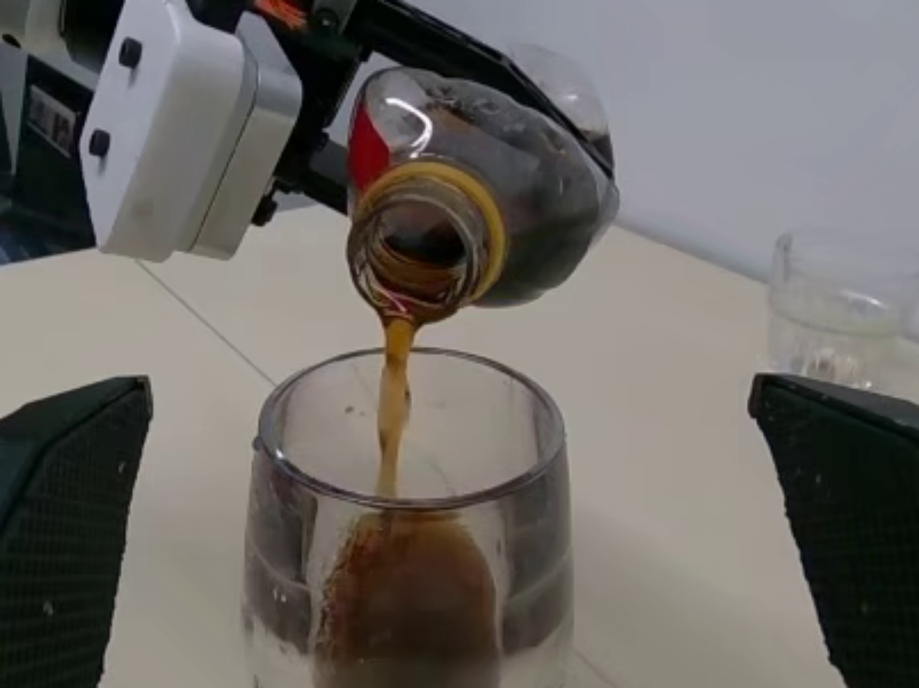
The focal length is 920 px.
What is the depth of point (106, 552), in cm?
8.8
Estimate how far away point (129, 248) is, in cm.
18.0
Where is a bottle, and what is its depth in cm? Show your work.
Position in the image: (481, 202)
Endpoints: (481, 304), (486, 87)
Size in pixels = √((486 − 481)² + (304 − 87)²) = 217 px
True size ≈ 4.1 cm
Depth = focal length × true size ÷ size in pixels = 920 × 4.1 ÷ 217 = 17.4 cm
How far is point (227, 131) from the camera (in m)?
0.170
